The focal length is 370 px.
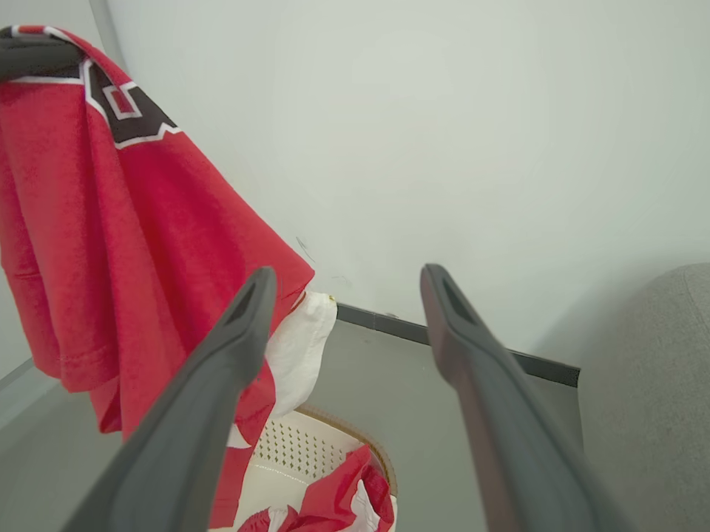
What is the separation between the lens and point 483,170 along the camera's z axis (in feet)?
1.671

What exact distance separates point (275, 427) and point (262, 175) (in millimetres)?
427

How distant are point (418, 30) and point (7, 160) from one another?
17.73 inches

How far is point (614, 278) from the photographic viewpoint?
1.723 ft

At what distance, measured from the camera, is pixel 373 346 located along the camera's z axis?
0.749m

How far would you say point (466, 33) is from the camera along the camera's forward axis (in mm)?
428

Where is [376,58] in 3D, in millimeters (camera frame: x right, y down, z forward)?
(29, -274, 479)

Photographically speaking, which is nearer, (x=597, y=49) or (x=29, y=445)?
(x=597, y=49)

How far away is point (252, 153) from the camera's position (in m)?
0.638

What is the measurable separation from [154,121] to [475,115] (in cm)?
41.7

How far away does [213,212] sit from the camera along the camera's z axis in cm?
18.1

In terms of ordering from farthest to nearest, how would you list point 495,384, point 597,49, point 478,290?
point 478,290 > point 597,49 > point 495,384

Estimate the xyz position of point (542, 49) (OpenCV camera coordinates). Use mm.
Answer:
(208, -241, 410)

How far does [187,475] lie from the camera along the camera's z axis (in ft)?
0.187

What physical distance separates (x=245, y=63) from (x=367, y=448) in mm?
570

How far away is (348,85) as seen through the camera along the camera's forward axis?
1.681 ft

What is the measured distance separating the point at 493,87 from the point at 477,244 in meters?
0.223

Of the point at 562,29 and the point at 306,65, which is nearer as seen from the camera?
the point at 562,29

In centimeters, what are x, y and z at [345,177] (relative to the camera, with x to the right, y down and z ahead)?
(-1.6, -14.6, 59.8)

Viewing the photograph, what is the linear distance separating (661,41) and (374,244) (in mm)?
435

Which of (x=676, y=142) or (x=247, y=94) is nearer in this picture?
(x=676, y=142)

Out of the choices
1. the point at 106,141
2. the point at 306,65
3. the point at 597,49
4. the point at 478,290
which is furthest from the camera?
the point at 478,290

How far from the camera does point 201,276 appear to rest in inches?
7.29
